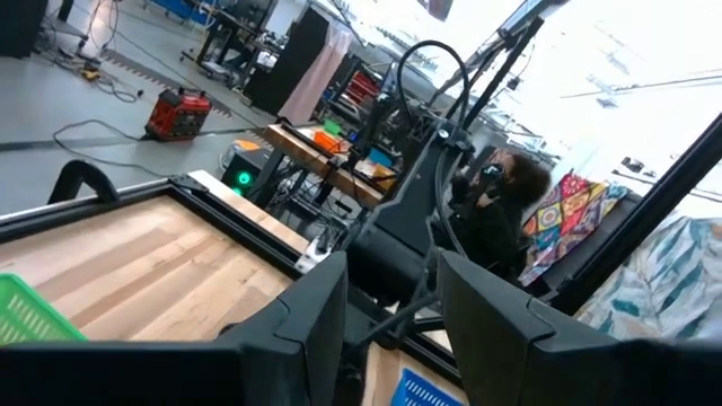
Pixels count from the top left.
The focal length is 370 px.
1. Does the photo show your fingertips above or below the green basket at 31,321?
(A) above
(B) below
(A) above
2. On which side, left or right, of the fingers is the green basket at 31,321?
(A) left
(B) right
(A) left
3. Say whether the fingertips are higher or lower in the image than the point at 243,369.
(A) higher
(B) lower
(A) higher
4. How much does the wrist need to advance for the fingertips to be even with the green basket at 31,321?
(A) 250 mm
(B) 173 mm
(B) 173 mm
